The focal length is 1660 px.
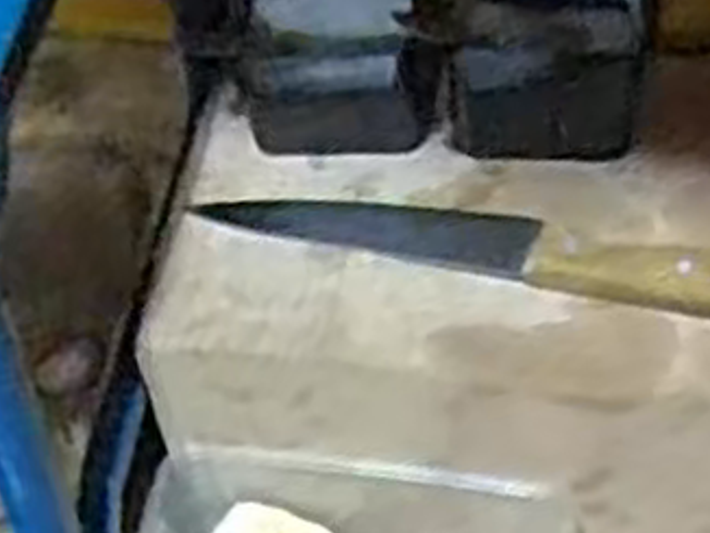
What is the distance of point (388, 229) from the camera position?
668 millimetres

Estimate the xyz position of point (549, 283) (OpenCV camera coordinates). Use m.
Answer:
(0.074, 0.007, 0.629)

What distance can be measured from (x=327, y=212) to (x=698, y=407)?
0.172 metres

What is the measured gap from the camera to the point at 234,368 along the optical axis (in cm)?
63.8

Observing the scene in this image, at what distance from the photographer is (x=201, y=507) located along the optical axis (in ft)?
2.372

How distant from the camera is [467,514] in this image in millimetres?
728

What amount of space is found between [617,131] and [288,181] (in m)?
0.139

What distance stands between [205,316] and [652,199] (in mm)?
183

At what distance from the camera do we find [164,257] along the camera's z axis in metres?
0.672

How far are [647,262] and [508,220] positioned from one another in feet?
0.212

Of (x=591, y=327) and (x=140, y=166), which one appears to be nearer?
(x=591, y=327)

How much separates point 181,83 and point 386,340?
0.641ft

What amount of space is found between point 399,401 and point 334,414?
0.104 feet

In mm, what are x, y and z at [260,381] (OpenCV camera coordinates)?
(-36, 45, 642)

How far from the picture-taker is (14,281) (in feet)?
2.307

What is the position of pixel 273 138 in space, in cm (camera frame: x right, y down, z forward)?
(-3.3, -5.3, 69.5)

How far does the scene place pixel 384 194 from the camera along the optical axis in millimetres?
681

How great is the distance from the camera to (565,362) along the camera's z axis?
61.3 cm

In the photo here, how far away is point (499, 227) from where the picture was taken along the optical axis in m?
0.659
